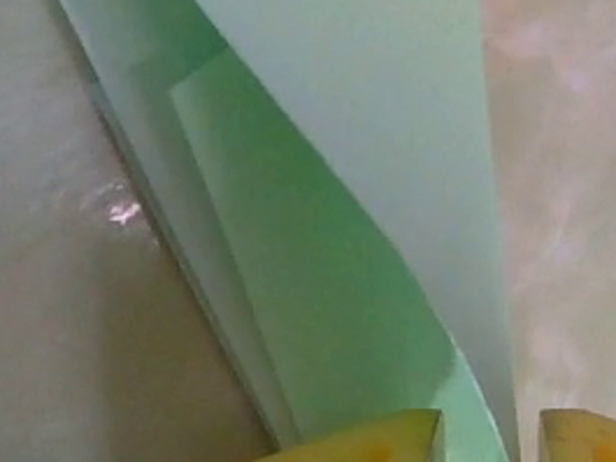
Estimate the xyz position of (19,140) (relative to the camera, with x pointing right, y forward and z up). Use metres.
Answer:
(-0.020, 0.068, 0.007)

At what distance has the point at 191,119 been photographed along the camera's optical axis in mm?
77

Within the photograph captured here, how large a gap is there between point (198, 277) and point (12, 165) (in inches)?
0.73

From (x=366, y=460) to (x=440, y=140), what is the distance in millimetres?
33

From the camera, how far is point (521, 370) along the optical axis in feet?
0.381

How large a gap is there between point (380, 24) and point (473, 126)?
18 mm

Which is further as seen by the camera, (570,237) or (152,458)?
(570,237)

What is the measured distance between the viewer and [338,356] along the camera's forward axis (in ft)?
0.306

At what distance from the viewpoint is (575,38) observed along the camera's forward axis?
109 mm

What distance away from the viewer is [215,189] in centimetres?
7.9

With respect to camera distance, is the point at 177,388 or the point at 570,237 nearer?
the point at 177,388

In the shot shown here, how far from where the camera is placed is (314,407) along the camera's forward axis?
93 mm

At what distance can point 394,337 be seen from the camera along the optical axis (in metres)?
0.098

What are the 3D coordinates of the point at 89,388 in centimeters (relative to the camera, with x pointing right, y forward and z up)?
(-1.6, 7.7, -1.2)

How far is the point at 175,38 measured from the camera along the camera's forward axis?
0.242 feet

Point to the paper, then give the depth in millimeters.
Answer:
(340, 19), 84 millimeters

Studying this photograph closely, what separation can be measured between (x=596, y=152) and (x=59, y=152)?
0.240 ft
